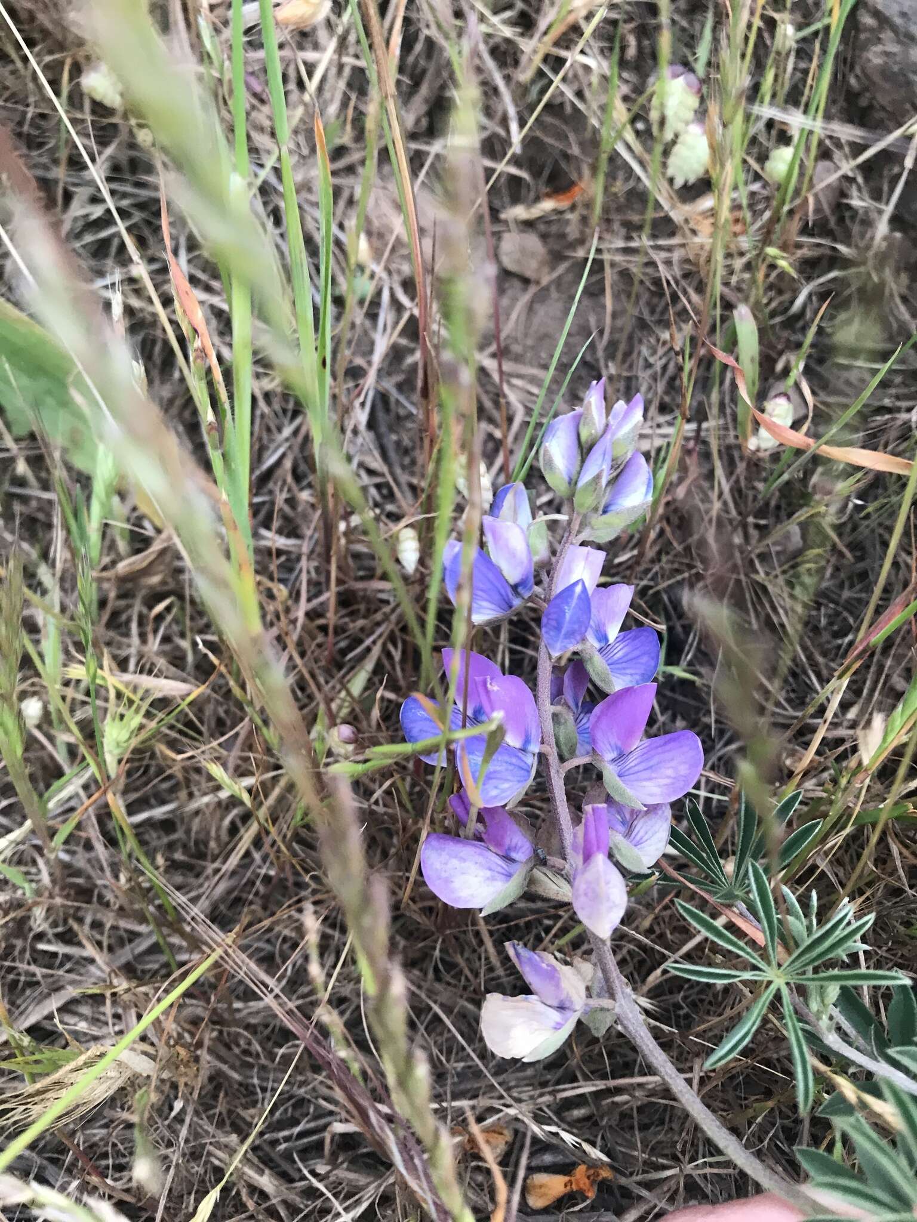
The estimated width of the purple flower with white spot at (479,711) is 14 millimeters.
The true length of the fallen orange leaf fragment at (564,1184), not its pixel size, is 12 millimeters.
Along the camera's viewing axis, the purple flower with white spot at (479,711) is 131 millimeters out.
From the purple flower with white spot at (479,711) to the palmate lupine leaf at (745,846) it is 37 millimeters.
